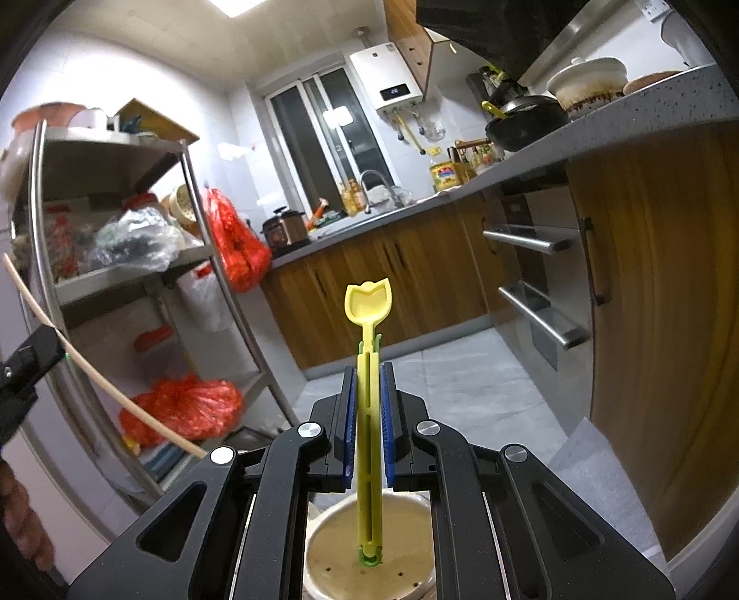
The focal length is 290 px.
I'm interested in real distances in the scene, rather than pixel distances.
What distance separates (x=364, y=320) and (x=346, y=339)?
1.517 m

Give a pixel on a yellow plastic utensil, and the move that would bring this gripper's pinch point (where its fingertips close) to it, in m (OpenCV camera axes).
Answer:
(367,304), offset (-0.002, -0.037, 0.019)

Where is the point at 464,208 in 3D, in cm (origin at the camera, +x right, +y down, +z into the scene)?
(43.5, -44.6, 121.6)

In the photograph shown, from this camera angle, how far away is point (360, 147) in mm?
1943

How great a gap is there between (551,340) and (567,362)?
9.9 cm

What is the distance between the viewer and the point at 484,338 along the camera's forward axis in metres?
1.455

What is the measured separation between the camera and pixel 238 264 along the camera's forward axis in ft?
4.200

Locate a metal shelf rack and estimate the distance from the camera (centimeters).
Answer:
(138, 259), 46.5 centimeters

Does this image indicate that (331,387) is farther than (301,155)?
No

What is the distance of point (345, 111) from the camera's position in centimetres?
186.8

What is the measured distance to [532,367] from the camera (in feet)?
3.037

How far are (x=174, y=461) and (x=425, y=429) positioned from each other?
0.631 meters

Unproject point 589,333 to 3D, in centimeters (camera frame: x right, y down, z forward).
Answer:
(42.7, 5.6, 43.4)

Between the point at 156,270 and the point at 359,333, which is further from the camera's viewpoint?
the point at 359,333

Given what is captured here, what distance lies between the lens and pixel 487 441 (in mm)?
814

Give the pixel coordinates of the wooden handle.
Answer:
(93, 374)

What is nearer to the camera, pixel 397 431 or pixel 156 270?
pixel 397 431

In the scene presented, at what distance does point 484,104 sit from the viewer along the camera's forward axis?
0.627 m

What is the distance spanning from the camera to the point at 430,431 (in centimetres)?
7.9

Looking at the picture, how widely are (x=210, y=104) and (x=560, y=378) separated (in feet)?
8.048
